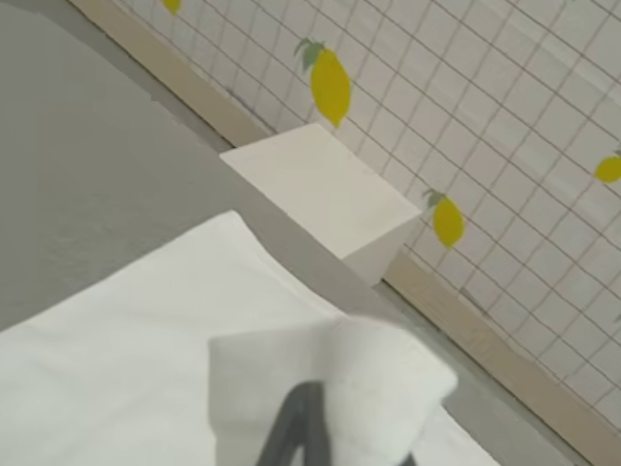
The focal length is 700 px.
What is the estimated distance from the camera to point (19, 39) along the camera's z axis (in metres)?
0.61

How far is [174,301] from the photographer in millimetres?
423

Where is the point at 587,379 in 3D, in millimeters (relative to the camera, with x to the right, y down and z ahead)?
(381, 201, 942)

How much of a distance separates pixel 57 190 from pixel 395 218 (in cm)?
60.3

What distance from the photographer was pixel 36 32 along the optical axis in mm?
626

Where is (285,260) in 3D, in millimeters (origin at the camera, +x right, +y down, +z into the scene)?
(-17, 20, 495)

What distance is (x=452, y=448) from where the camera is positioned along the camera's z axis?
0.41 m

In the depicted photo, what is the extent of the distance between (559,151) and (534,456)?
0.53 meters

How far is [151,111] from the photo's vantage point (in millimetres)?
584

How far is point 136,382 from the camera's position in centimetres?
36.9

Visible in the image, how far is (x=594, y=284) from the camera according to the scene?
2.959 feet

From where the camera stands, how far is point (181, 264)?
1.472 ft

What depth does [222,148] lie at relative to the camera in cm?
121.0

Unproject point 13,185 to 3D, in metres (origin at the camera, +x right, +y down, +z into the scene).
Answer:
(-0.188, -0.029, 0.455)

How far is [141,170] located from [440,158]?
562 mm
